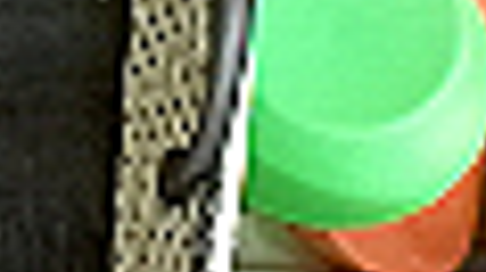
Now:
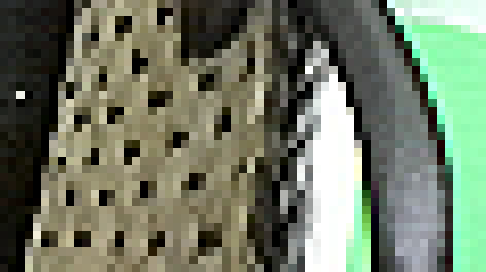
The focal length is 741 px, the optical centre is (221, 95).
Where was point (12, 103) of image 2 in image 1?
[99, 4]
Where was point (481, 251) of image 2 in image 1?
[365, 48]
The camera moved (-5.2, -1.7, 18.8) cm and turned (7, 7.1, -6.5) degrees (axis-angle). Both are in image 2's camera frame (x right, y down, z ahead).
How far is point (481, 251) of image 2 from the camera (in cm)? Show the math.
In image 1: (365, 48)
Lens distortion: small
Corrected for the turn = (365, 48) rotated by (-7, -7.1, 6.5) degrees = (271, 150)
Parallax in x = 271 - 481 = -210 px
Pixels from centre = 271 - 221 = 50 px
Depth = (focal length × move right - pixels from centre × move ahead) / parallax = (741 × (-5.2) - 50 × 18.8) / (-210) = (-3853.2 - 940) / (-210) = -4793.2 / (-210) = 22.8 cm
